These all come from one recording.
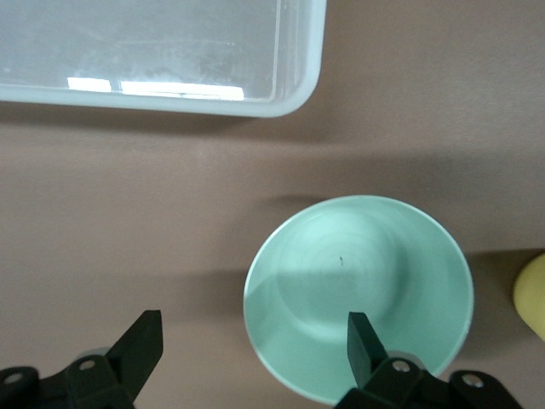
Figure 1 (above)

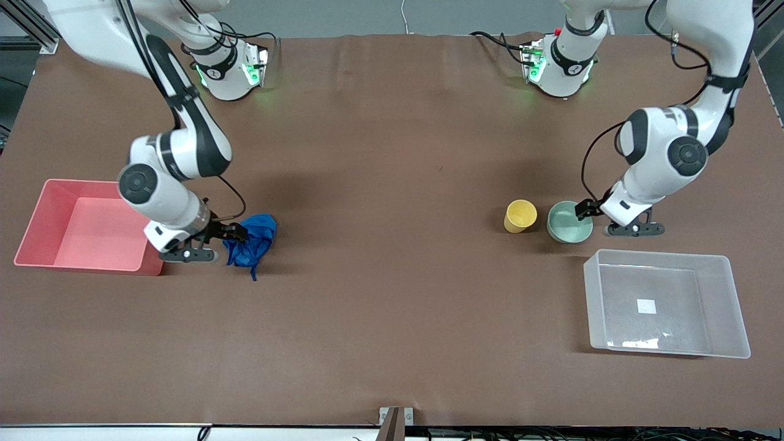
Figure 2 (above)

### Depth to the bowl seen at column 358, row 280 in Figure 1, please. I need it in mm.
Estimated at 217 mm.

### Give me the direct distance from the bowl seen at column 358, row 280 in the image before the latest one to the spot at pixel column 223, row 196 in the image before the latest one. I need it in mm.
My estimate is 104 mm.

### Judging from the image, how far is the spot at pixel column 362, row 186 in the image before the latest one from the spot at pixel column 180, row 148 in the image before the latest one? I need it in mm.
roughly 116 mm

